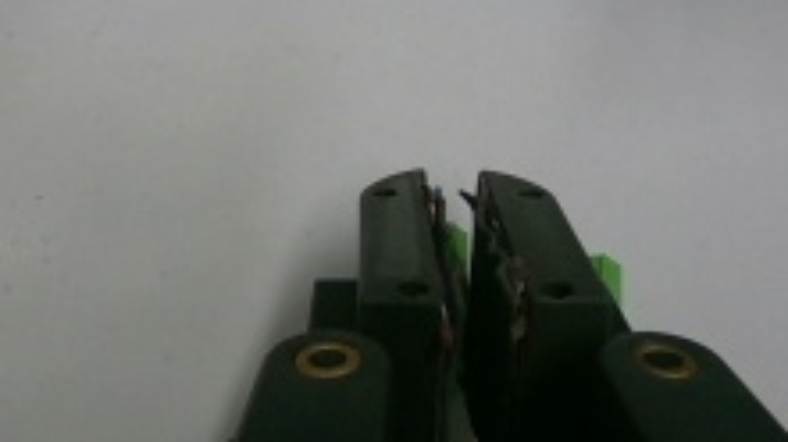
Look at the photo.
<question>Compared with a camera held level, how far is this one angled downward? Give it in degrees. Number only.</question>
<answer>61</answer>
